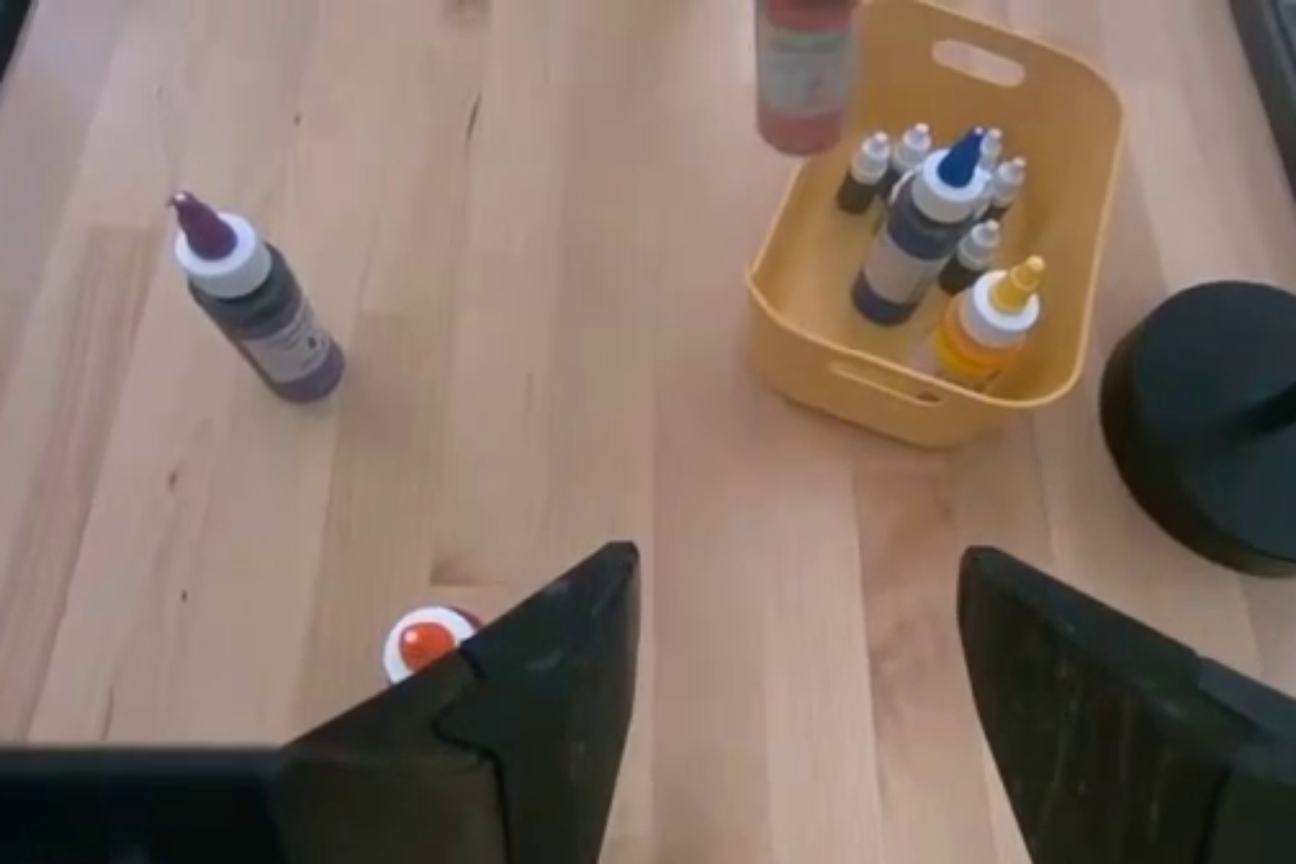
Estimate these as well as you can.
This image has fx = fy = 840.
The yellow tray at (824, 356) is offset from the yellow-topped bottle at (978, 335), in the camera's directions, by 59 millimetres left, 7 millimetres down and 12 millimetres forward.
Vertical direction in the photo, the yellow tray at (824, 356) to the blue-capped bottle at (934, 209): up.
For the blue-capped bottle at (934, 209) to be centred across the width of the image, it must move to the left.
